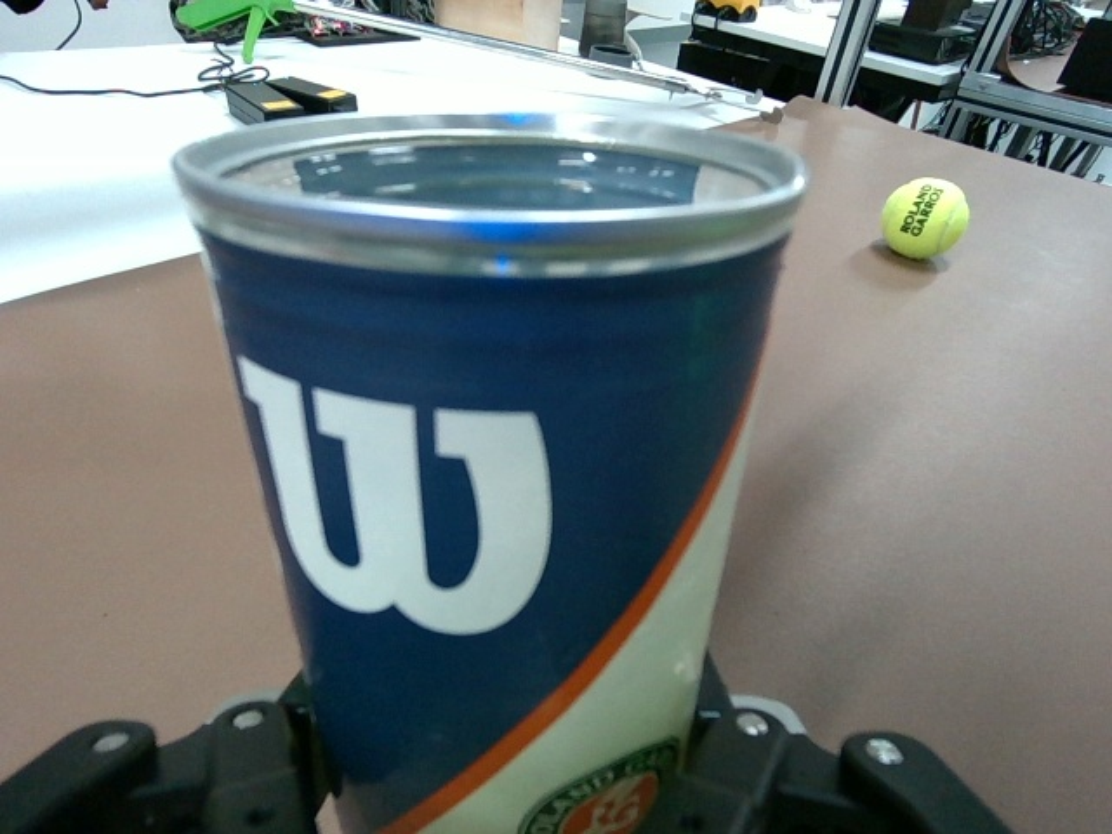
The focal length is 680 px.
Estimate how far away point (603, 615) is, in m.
0.086
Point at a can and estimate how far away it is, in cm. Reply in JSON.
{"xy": [504, 469], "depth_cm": 7.5}
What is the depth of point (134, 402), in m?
0.350
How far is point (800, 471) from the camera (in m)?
0.359
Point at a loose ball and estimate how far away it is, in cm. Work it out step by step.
Position in the image: (926, 214)
Endpoints: (896, 189), (952, 246)
Span in pixels = √((952 − 896)² + (246 − 189)²) = 80 px
True span ≈ 7.0 cm
Distance from the camera = focal length × true span ÷ span in pixels = 680 × 7.0 ÷ 80 = 59.5 cm
